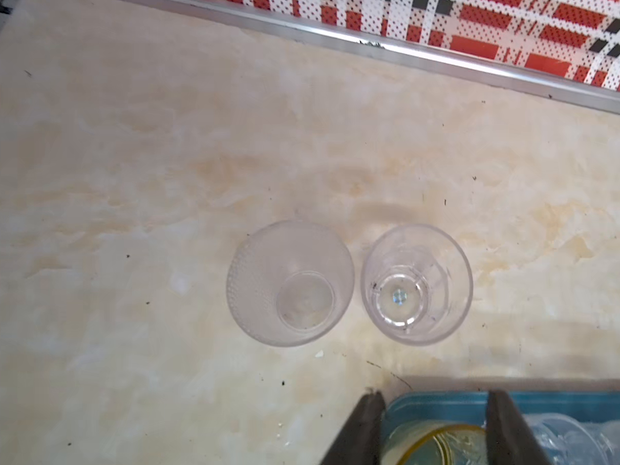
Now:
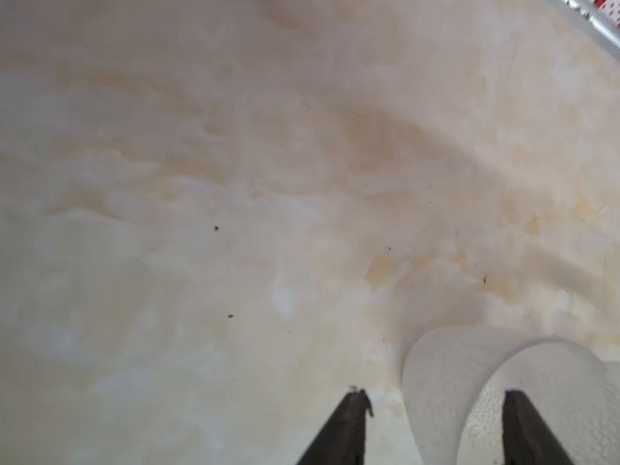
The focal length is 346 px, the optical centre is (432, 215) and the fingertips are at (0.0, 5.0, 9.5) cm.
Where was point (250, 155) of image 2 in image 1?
[140, 209]
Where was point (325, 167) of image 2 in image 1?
[191, 200]
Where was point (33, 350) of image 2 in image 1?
[32, 351]
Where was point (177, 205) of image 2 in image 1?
[100, 251]
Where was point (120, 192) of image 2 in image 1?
[65, 253]
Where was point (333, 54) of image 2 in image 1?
[182, 135]
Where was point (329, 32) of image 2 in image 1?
[176, 124]
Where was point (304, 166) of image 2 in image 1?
[177, 204]
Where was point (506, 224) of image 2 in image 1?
[333, 195]
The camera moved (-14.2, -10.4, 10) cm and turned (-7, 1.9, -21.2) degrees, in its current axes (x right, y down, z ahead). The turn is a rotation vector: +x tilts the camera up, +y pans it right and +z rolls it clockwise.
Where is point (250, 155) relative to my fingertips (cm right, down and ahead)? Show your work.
In image 1: (140, 209)
Lens distortion: small
With the camera's turn undone = (140, 209) rotated by (7, -1.9, 21.2) degrees = (142, 52)
Disparity in x = 142 - 250 = -108 px
Pixels from centre = 142 - 432 = -290 px
Depth = (focal length * move right - pixels from centre * move ahead) / disparity = (346 * (-14.2) - (-290) * 10) / (-108) = (-4913.2 - (-2900)) / (-108) = -2013.2 / (-108) = 18.6 cm
Right of the camera ~ -9.8 cm
Down from the camera ~ -3.0 cm
From the fingertips = (right, down, depth) - fingertips = (-9.8, -3.0, 18.6) - (0.0, 5.0, 9.5) = (-9.8, -8.0, 9.1) cm
If I closed now, would that point be between the fingertips? no
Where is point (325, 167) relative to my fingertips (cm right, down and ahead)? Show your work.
In image 1: (191, 200)
Lens distortion: small
With the camera's turn undone = (191, 200) rotated by (7, -1.9, 21.2) degrees = (197, 64)
Disparity in x = 197 - 325 = -128 px
Pixels from centre = 197 - 432 = -235 px
Depth = (focal length * move right - pixels from centre * move ahead) / disparity = (346 * (-14.2) - (-235) * 10) / (-128) = (-4913.2 - (-2350)) / (-128) = -2563.2 / (-128) = 20.0 cm
Right of the camera ~ -6.2 cm
Down from the camera ~ -2.6 cm
From the fingertips = (right, down, depth) - fingertips = (-6.2, -2.6, 20.0) - (0.0, 5.0, 9.5) = (-6.2, -7.6, 10.5) cm
If I closed now, would that point be between the fingertips? no
